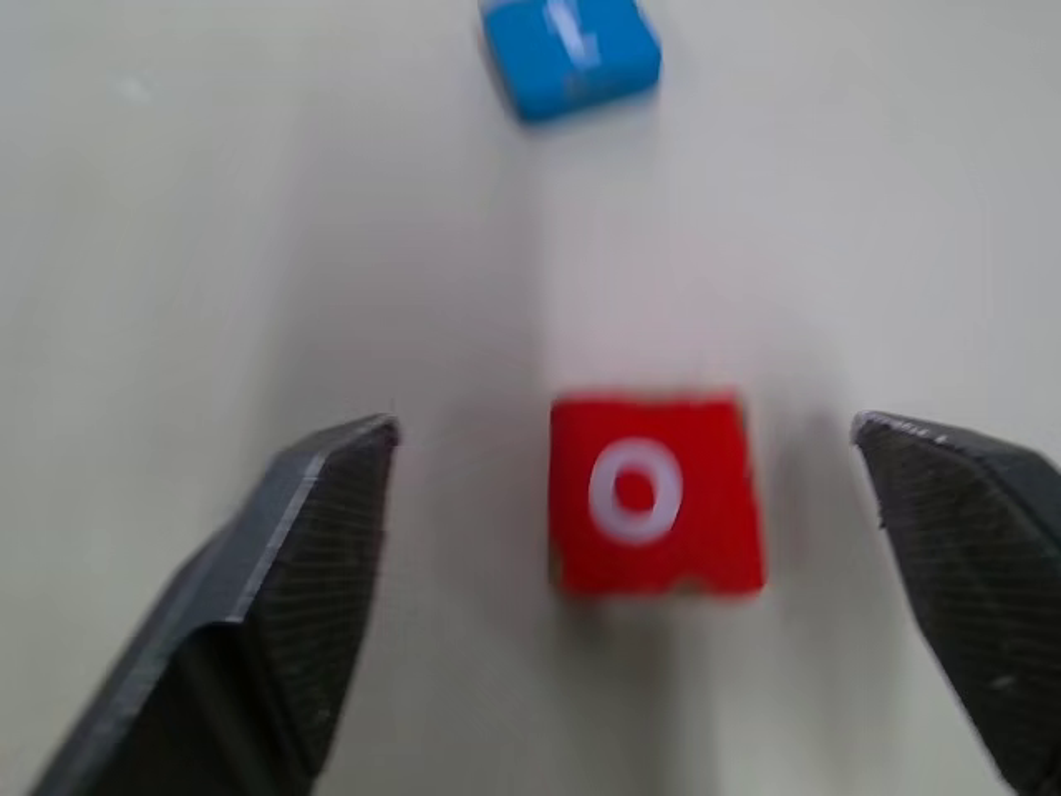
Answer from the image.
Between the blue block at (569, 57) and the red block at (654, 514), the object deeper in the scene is the blue block.
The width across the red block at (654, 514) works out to 30 mm.
